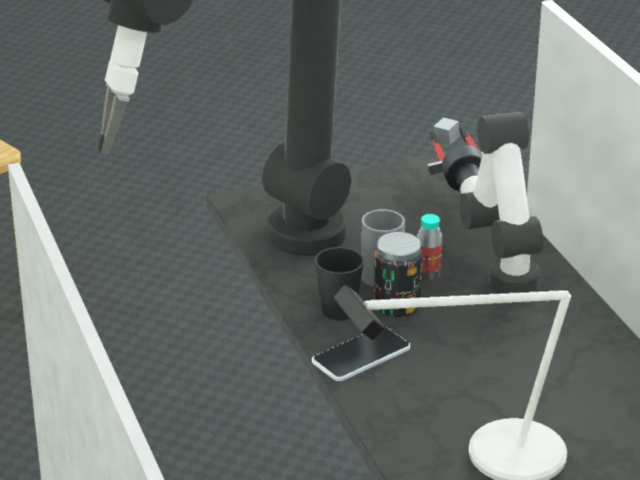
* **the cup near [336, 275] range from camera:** 2.77 m
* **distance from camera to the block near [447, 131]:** 3.17 m
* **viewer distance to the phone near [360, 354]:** 2.74 m
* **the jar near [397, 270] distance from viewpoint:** 2.79 m
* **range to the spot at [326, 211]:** 2.98 m
